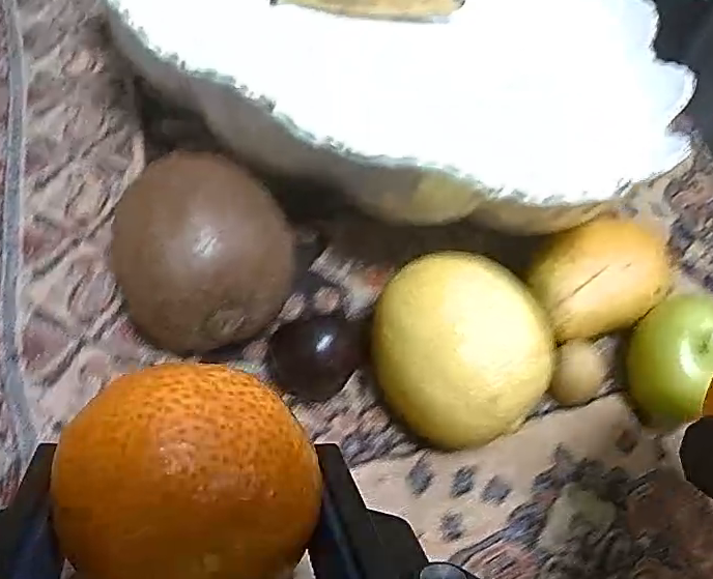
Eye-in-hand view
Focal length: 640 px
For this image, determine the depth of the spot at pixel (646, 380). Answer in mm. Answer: Approximately 226 mm.
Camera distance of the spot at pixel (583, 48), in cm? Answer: It's 32.7 cm away.
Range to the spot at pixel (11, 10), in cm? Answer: Maybe 27.3 cm.
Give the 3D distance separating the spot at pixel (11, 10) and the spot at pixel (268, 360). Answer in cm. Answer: Roughly 23.3 cm.
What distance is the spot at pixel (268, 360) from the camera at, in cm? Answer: Roughly 20.7 cm from the viewpoint.
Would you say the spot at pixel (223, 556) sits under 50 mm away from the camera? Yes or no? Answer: no
